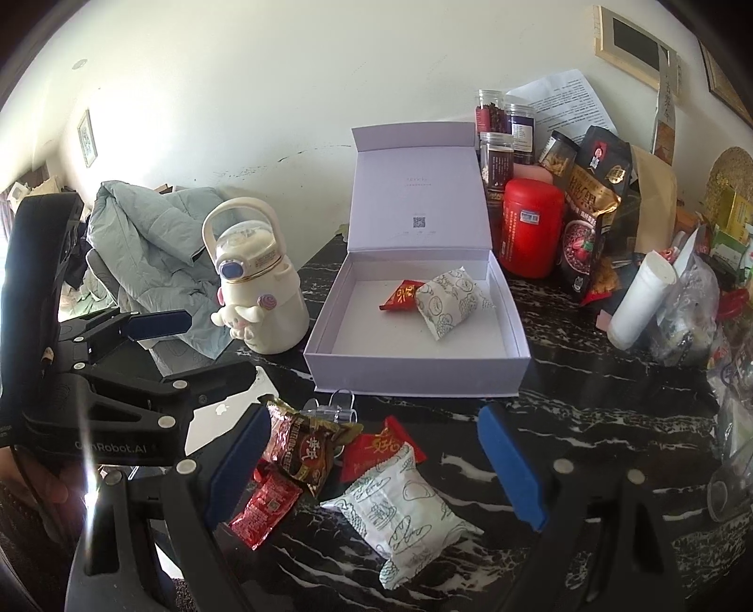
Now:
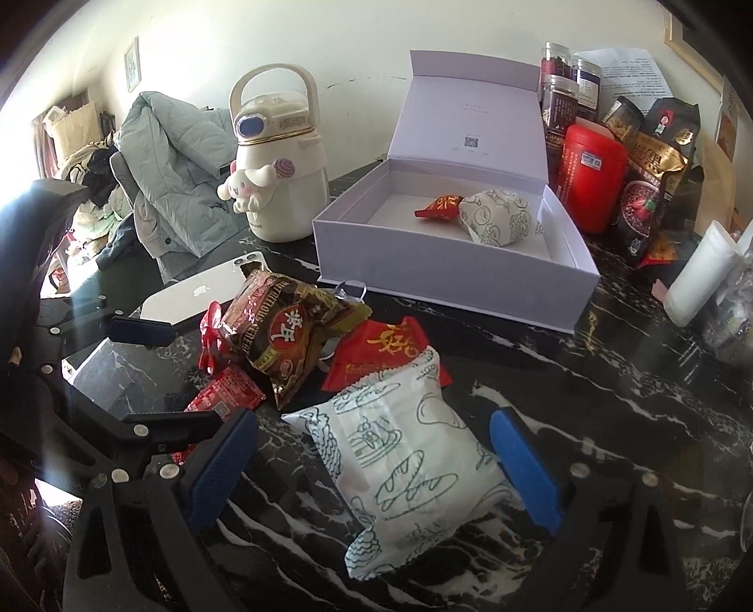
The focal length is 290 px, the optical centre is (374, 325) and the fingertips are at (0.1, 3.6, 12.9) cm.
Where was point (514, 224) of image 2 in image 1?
[463, 307]
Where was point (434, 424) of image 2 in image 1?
[413, 500]
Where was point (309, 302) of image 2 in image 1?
[321, 430]
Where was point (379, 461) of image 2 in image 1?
[387, 525]
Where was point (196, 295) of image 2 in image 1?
[219, 414]
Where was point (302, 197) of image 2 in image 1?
[284, 312]
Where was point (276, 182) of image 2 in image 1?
[264, 315]
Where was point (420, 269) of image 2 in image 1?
[391, 378]
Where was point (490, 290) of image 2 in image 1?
[446, 383]
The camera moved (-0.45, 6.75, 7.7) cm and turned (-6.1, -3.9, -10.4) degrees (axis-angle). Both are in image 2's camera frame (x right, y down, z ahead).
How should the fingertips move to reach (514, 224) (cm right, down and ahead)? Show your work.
Same point in image 1: (463, 307)
Lens distortion: too large to triangulate
Depth by eye ≈ 26.2 cm
Right of the camera ≈ 14.5 cm
Down from the camera ≈ -10.5 cm
From the fingertips = (right, down, depth) − fingertips = (14.5, -10.5, 26.2) − (0.1, 3.6, 12.9) = (14.4, -14.1, 13.3) cm
Between the fingers? no
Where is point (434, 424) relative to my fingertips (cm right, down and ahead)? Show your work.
Same point in image 1: (413, 500)
Lens distortion: too large to triangulate
Depth by eye ≈ 10.9 cm
Right of the camera ≈ 2.4 cm
Down from the camera ≈ 3.9 cm
From the fingertips = (right, down, depth) − fingertips = (2.4, 3.9, 10.9) − (0.1, 3.6, 12.9) = (2.3, 0.3, -2.0) cm
Between the fingers? maybe
